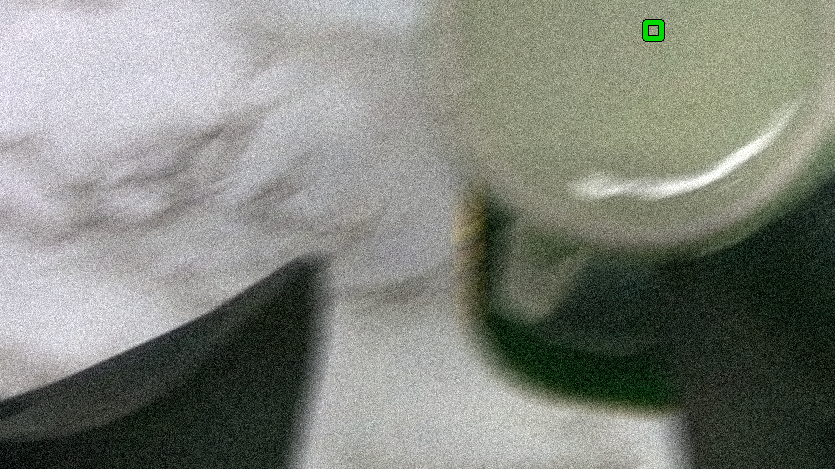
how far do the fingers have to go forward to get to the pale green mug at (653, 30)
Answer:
0.015 m forward.
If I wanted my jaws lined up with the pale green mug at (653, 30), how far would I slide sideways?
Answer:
0.029 m to the right.
